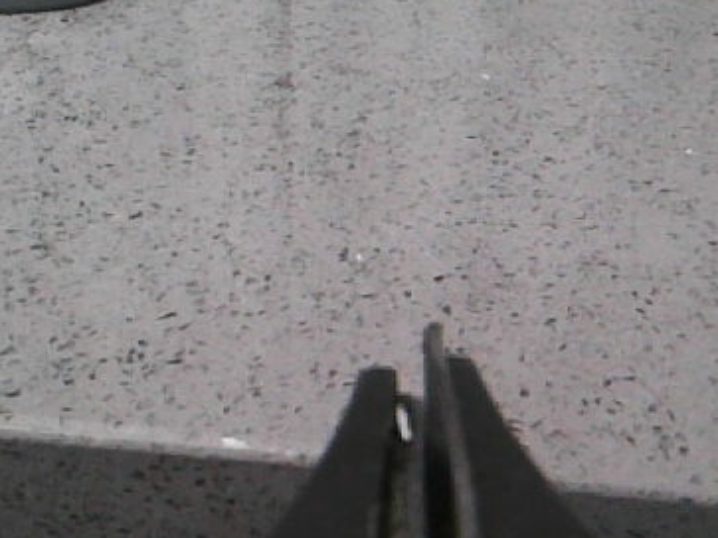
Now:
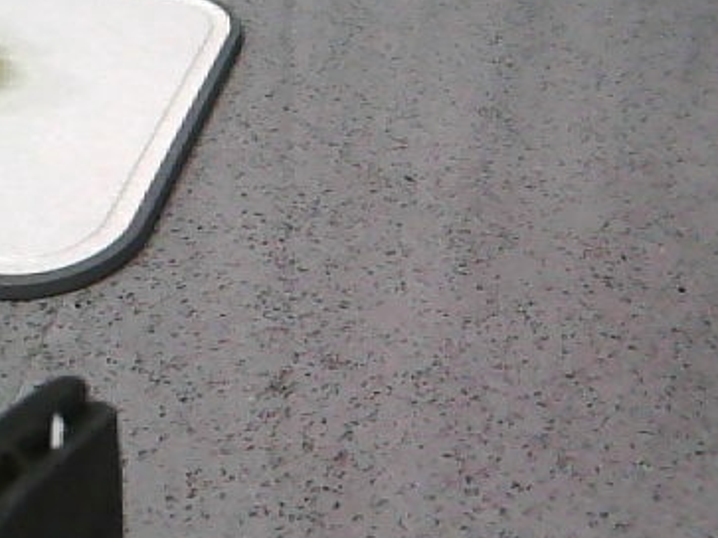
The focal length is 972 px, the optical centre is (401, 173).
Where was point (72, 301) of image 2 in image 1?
[57, 17]
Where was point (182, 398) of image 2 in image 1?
[179, 87]
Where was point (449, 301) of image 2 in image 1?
[469, 34]
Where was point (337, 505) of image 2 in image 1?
[352, 166]
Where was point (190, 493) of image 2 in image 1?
[188, 152]
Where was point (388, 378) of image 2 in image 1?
[404, 82]
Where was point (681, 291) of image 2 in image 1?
[715, 37]
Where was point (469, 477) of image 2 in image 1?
[497, 153]
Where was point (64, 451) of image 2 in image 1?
on the gripper
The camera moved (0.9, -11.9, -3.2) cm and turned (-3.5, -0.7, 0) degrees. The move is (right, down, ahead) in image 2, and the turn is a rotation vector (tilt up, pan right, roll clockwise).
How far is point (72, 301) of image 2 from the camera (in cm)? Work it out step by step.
Match in image 1: (57, 17)
Lens distortion: small
Without the rotation = (57, 17) rotated by (3.5, 0.7, 0) degrees = (66, -44)
Disparity in y = -44 - 301 = -345 px
Pixels from centre = -44 - 173 = -217 px
Depth = (focal length * move down - pixels from centre * move ahead) / disparity = (972 * (-11.9) - (-217) * (-3.2)) / (-345) = (-11566.8 - 694.4) / (-345) = -12261.2 / (-345) = 35.5 cm
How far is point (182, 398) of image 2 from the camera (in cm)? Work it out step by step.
Match in image 1: (179, 87)
Lens distortion: small
Without the rotation = (179, 87) rotated by (3.5, 0.7, 0) degrees = (190, 27)
Disparity in y = 27 - 398 = -371 px
Pixels from centre = 27 - 173 = -146 px
Depth = (focal length * move down - pixels from centre * move ahead) / disparity = (972 * (-11.9) - (-146) * (-3.2)) / (-371) = (-11566.8 - 467.2) / (-371) = -12034 / (-371) = 32.4 cm
